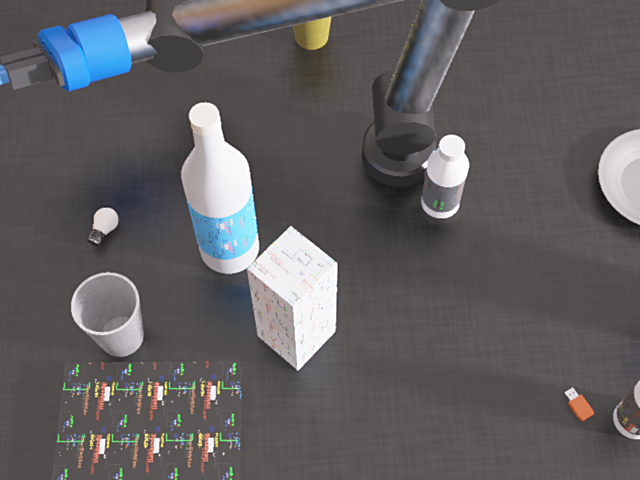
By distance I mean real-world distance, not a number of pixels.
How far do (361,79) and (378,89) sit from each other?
168 mm

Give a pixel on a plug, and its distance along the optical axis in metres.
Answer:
(579,405), 1.163 metres

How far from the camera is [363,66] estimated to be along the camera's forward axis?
1.40 metres

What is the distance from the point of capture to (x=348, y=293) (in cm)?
123.8

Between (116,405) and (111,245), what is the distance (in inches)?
8.86

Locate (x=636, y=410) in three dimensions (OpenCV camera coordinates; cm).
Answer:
(35.1, 18.9, 108.9)

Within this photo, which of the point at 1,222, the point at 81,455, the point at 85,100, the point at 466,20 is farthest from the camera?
the point at 85,100

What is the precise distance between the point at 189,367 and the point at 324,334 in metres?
0.17

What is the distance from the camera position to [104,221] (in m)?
1.25

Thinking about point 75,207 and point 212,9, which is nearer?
point 212,9

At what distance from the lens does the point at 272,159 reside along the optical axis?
52.31 inches

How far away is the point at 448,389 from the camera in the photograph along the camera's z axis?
1.18 m

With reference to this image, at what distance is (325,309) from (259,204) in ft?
0.77

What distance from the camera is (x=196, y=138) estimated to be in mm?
1021

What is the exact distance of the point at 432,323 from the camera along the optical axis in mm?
1220

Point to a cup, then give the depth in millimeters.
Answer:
[109, 312], 1205 millimeters

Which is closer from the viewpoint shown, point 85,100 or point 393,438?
point 393,438

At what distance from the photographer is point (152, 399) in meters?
1.15

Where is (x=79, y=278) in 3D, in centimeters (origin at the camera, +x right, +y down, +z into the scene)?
(-30.6, 4.9, 124.9)
